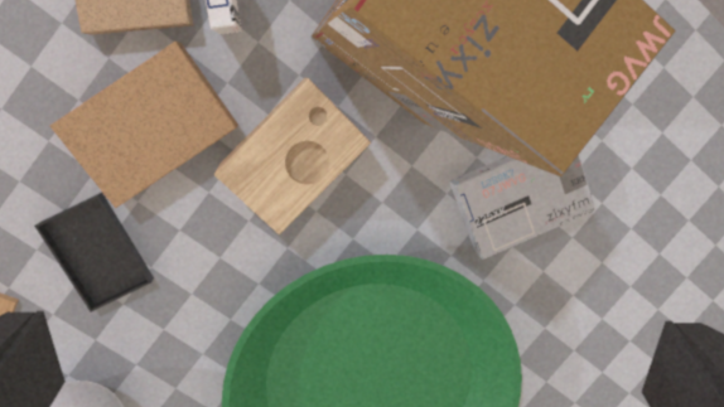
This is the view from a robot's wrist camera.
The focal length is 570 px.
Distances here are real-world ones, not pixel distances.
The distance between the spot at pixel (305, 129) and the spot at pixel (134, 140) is 10 centimeters.
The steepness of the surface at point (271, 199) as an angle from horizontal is 0°.
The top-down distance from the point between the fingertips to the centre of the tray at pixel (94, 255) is 14 centimeters.
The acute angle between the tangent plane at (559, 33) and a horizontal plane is 0°.
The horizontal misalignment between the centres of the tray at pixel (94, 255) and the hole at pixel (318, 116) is 16 centimeters.
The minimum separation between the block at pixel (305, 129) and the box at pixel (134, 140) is 1 centimeter.
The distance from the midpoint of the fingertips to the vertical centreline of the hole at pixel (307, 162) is 1 centimeter.
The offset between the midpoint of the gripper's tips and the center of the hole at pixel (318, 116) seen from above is 2 centimeters.
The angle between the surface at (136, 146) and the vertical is 90°.
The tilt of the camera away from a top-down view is 16°.
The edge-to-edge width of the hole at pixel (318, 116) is 1 centimeter.
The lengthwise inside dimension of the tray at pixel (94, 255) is 6 centimeters.
